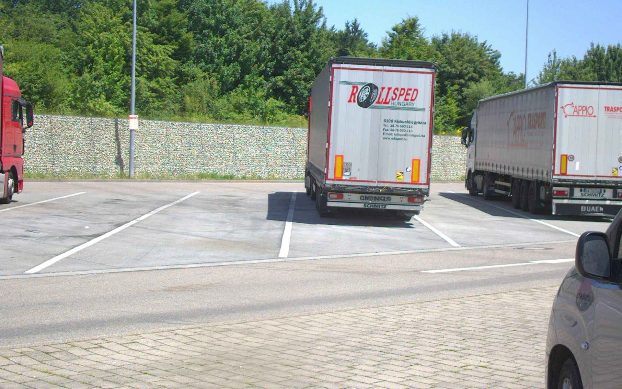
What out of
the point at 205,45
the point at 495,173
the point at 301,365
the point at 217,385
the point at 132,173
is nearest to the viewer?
the point at 217,385

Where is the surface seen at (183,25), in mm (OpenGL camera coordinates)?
(-6291, 8226, -55581)

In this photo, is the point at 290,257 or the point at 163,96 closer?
the point at 290,257

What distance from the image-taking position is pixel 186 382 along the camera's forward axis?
717 cm

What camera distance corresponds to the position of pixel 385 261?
1866 cm

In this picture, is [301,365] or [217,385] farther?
[301,365]

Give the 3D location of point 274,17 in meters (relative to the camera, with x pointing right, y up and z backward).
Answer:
(-1.81, 9.15, -59.27)

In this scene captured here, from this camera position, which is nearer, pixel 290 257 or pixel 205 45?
pixel 290 257

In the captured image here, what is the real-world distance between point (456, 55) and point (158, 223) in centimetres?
4904

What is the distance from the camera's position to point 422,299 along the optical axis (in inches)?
504

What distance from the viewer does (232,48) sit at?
57027 millimetres

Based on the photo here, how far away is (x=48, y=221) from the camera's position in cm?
2414

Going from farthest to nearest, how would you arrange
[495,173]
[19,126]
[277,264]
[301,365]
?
[495,173] > [19,126] > [277,264] > [301,365]

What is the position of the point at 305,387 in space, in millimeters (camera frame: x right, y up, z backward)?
(-19, -1266, -7179)

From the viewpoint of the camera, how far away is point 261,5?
59.5 meters

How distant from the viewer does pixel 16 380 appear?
7167 mm

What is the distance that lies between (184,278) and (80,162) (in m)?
32.5

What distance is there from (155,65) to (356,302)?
4193 centimetres

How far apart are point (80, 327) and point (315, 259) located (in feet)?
29.9

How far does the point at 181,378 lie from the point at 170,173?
42884mm

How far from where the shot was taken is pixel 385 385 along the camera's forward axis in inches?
287

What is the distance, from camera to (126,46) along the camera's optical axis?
51.3m

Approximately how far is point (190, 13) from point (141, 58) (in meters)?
5.48
